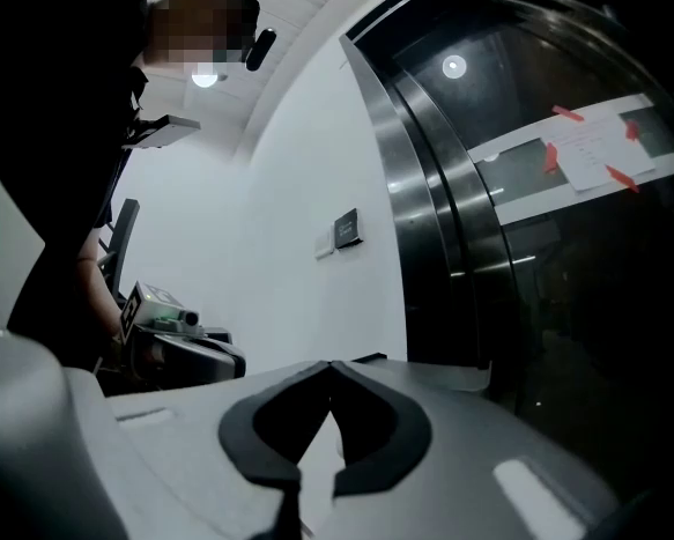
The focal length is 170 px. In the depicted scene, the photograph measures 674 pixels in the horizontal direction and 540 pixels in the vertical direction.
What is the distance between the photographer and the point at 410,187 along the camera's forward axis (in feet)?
0.924

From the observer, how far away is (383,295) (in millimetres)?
342

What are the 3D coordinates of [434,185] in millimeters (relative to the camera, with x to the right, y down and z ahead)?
(166, -145, 263)

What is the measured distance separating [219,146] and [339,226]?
3.429 metres

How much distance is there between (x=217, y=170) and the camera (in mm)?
2264

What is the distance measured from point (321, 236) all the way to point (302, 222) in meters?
0.155

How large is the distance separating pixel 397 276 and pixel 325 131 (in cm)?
72.8

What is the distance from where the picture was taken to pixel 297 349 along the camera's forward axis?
539 millimetres

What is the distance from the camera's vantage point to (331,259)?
19.27 inches

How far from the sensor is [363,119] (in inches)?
19.15

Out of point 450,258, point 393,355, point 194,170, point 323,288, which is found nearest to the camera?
point 450,258

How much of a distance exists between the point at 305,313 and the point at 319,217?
315mm

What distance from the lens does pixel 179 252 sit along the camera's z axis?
70.99 inches

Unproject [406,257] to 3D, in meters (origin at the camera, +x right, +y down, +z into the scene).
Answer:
(0.113, -0.021, 0.274)

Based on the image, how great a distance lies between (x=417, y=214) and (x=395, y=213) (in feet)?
0.140

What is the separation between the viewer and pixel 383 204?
0.379 meters

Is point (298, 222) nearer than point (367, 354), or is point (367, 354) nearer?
point (367, 354)

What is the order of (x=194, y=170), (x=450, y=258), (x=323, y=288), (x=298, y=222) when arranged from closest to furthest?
(x=450, y=258) < (x=323, y=288) < (x=298, y=222) < (x=194, y=170)

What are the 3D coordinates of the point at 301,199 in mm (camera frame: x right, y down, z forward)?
(-143, -286, 671)

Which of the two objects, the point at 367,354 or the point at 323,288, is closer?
the point at 367,354

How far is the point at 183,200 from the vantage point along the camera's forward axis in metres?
1.886

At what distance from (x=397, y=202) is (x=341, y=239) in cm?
18.6

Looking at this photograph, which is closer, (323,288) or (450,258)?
(450,258)
